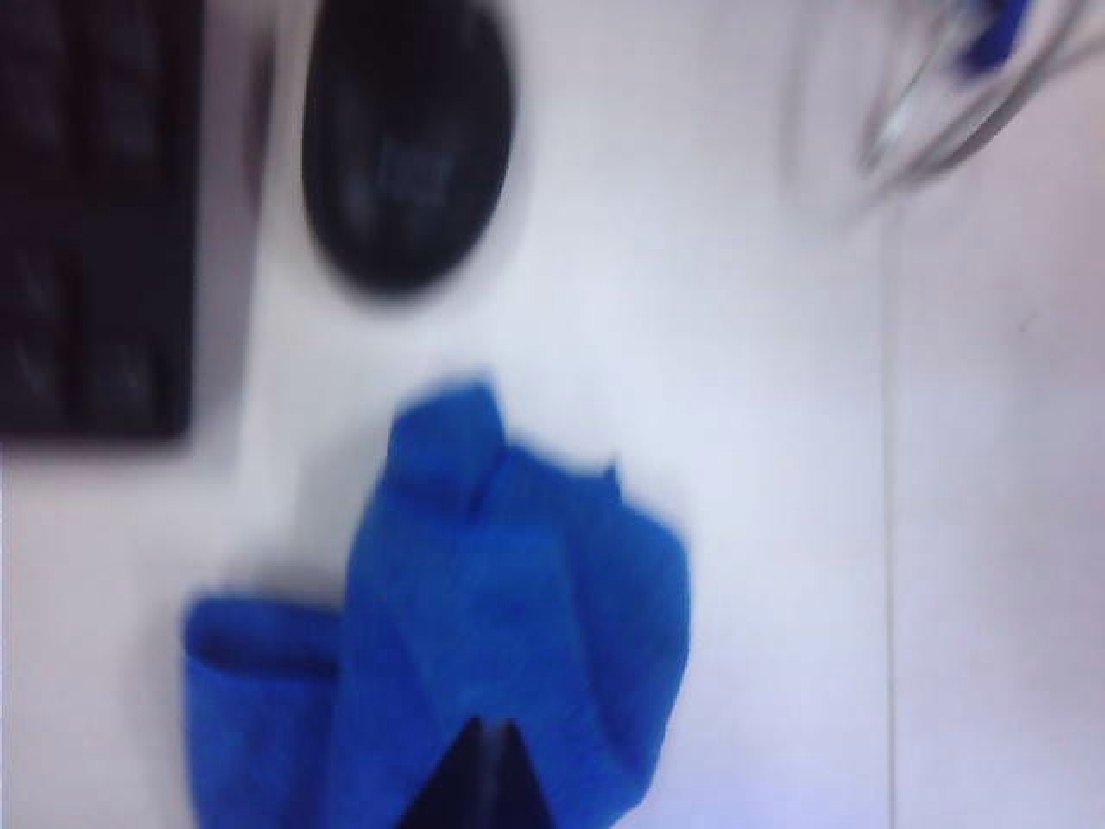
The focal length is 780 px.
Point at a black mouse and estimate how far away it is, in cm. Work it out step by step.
Position in the image: (408, 120)
Edge pixels: (303, 146), (510, 146)
Apparent size = 510 - 303 = 207 px
True size ≈ 6.4 cm
Distance from the camera = focal length · true size / apparent size = 780 · 6.4 / 207 = 24.1 cm
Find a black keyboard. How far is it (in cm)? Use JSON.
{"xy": [97, 73], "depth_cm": 18.8}
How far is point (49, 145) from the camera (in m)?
0.19
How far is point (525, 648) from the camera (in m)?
0.20
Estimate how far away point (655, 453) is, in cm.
29.9
